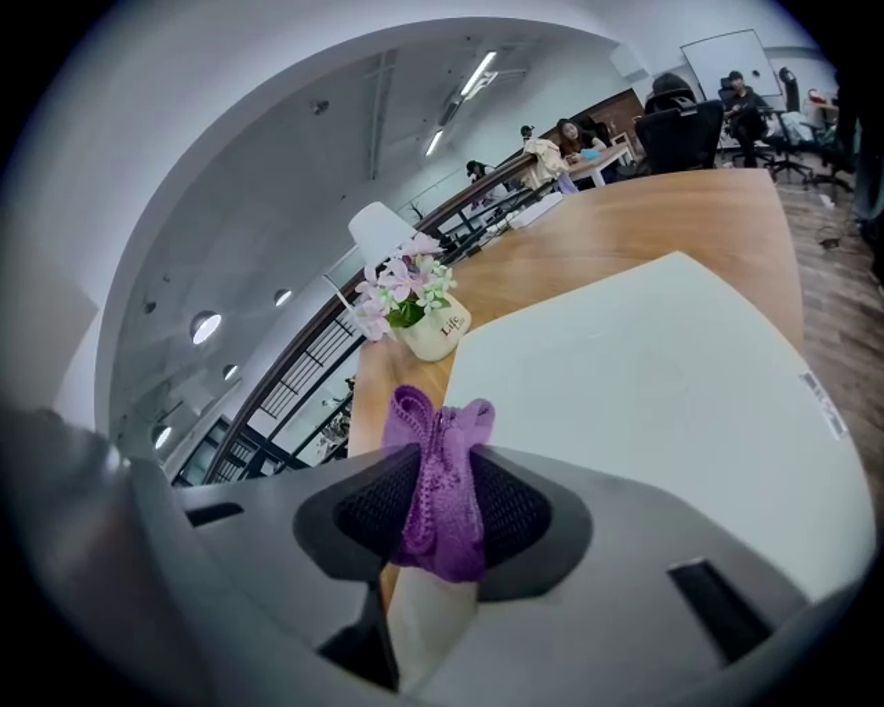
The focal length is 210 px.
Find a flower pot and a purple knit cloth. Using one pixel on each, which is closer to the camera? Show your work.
Flower pot: at (434, 337), depth ≈ 34.7 cm
Purple knit cloth: at (444, 533), depth ≈ 8.5 cm
Comparison: 8.5 < 34.7
Answer: purple knit cloth
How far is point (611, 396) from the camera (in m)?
0.10
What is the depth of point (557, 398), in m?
0.12
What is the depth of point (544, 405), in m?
0.12
